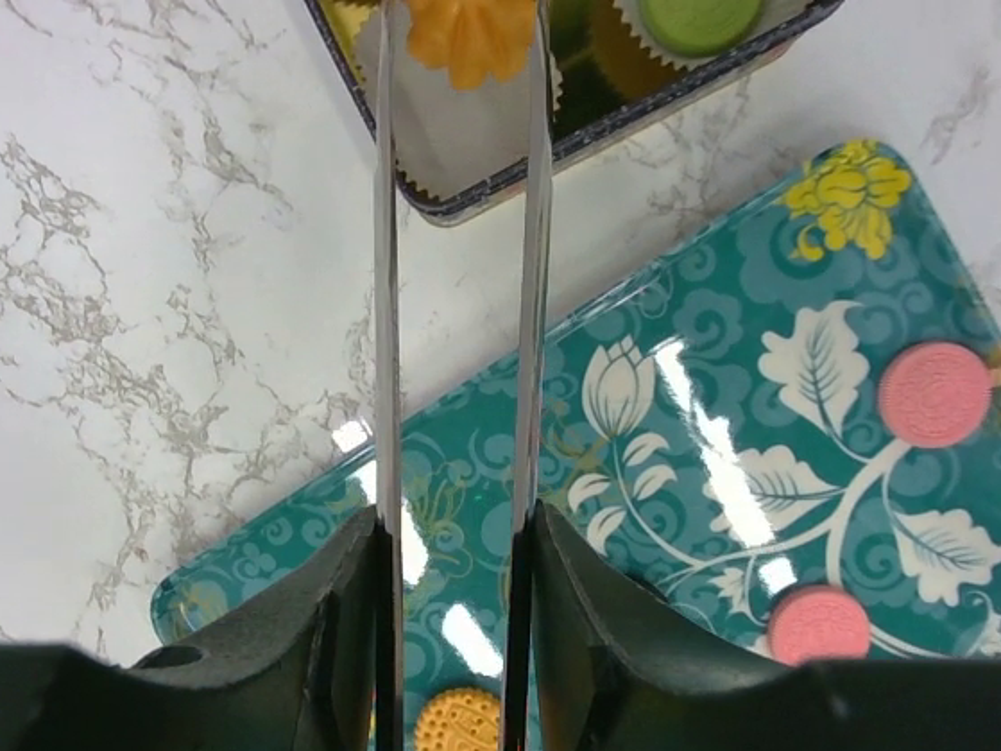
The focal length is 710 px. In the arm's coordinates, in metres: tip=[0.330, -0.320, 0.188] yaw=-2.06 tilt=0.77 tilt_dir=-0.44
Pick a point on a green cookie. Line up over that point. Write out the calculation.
Green cookie: at (693, 27)
Going straight down, the gripper lands at: (479, 434)
Gap right in the image ~ 0.084 m
Gap up in the image ~ 0.161 m
Image right, in the arm's axes = (cos(yaw), sin(yaw)) = (cos(-2.06), sin(-2.06)) = (-0.470, -0.883)
Image up, in the arm's axes = (-sin(yaw), cos(yaw)) = (0.883, -0.470)
Move = gap right * image right + gap up * image up = 0.084 * (-0.470, -0.883) + 0.161 * (0.883, -0.470) = (0.103, -0.150) m
New position = tip + move = (0.330, -0.320) + (0.103, -0.150) = (0.433, -0.470) m
Distance to move = sqrt(0.103**2 + (-0.150)**2) = 0.182 m
Lined up before moving (within 0.02 m)? 0.182 >= 0.02, so no
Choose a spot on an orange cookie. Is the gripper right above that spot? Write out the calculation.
Orange cookie: at (455, 735)
Going straight down, the gripper lands at: (479, 434)
Gap right in the image ~ -0.011 m
Gap up in the image ~ -0.137 m
Image right, in the arm's axes = (cos(yaw), sin(yaw)) = (cos(-2.06), sin(-2.06)) = (-0.470, -0.883)
Image up, in the arm's axes = (-sin(yaw), cos(yaw)) = (0.883, -0.470)
Move = gap right * image right + gap up * image up = -0.011 * (-0.470, -0.883) + (-0.137) * (0.883, -0.470) = (-0.116, 0.074) m
New position = tip + move = (0.330, -0.320) + (-0.116, 0.074) = (0.214, -0.246) m
Distance to move = sqrt((-0.116)**2 + 0.074**2) = 0.138 m
Lined up (within 0.02 m)? 0.138 >= 0.02, so no
